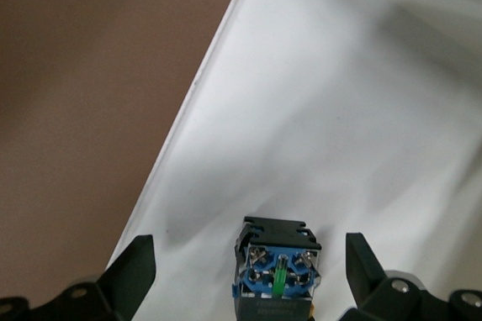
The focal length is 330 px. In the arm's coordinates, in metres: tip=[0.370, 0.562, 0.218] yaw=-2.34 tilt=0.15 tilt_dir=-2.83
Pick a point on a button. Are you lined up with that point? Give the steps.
Button: at (277, 266)
Where the gripper would land: (249, 239)
Offset right in the image ≈ 0.011 m
Offset up in the image ≈ -0.004 m
Image right, in the arm's axes = (cos(yaw), sin(yaw)) = (cos(-2.34), sin(-2.34)) = (-0.696, -0.718)
Image up, in the arm's axes = (-sin(yaw), cos(yaw)) = (0.718, -0.696)
Move = offset right × image right + offset up × image up = 0.011 × (-0.696, -0.718) + (-0.004) × (0.718, -0.696) = (-0.011, -0.005) m
New position = tip + move = (0.370, 0.562) + (-0.011, -0.005) = (0.359, 0.557) m
Length of the move = √((-0.011)² + (-0.005)²) = 0.012 m
Lined up (within 0.02 m)? 0.012 < 0.02, so yes
